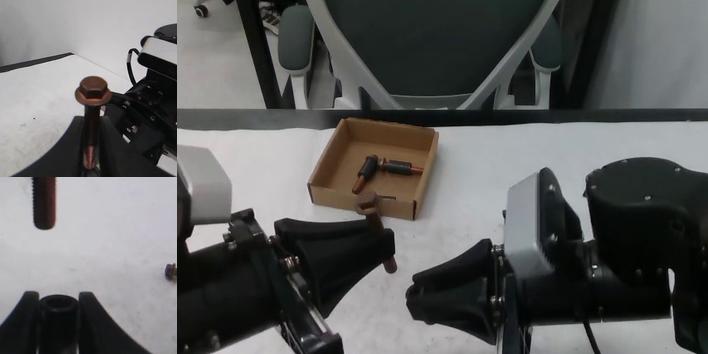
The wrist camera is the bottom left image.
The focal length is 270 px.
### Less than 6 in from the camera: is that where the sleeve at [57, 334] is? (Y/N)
Y

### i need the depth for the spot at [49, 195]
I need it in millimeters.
98 mm

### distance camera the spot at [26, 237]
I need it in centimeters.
41.2 cm

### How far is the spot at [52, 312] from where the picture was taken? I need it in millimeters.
103 mm

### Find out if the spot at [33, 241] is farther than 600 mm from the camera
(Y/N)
N

